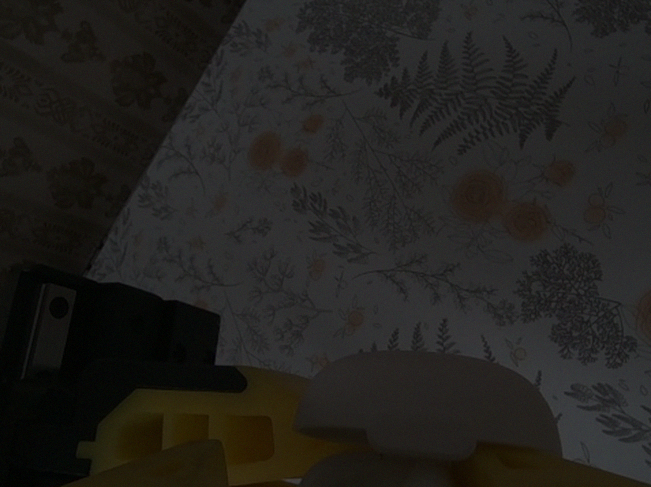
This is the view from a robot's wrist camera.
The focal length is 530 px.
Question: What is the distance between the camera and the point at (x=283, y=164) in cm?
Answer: approx. 49.8 centimeters

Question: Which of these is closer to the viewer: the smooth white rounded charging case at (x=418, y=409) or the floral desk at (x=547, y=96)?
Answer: the smooth white rounded charging case

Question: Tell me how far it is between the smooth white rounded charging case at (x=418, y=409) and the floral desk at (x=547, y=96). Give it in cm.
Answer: approx. 35.7 centimeters

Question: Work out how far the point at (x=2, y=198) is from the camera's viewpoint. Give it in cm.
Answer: approx. 58.6 centimeters

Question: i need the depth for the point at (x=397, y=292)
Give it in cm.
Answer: approx. 40.1 centimeters

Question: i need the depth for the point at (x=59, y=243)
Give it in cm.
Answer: approx. 65.6 centimeters

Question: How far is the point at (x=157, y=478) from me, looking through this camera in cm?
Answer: approx. 7.5 centimeters

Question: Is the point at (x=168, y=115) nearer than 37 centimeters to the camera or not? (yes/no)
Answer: no

